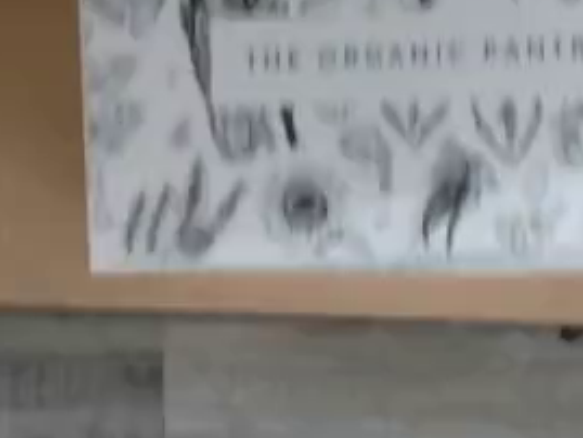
Operator: Is it the case that the point at <70, 226> is closer to the camera than the point at <122, 196>? Write 1 for yes and 0 for no.
Robot: 0
Operator: Guess how far the point at <172, 389> is from the lens. (Unit: millimetres) No need to be exact. Write numbers in words.
Robot: four hundred sixty-three millimetres
Operator: How far away does the point at <176, 113> sit from the point where this was shot (millimetres)? No need to be exact. Write numbers in words.
Robot: two hundred nine millimetres
Operator: Depth to the point at <96, 122>, please. (Unit: millimetres) No need to be exact. Write numbers in words.
Robot: two hundred nine millimetres
Operator: Estimate depth: the point at <443, 5>. (Unit: millimetres) No need to be exact. Write numbers in words.
Robot: two hundred seven millimetres
Operator: I want to know how far the point at <239, 209> is from the camera. (Unit: millimetres) No need to be exact. Write numbers in words.
Robot: two hundred ten millimetres
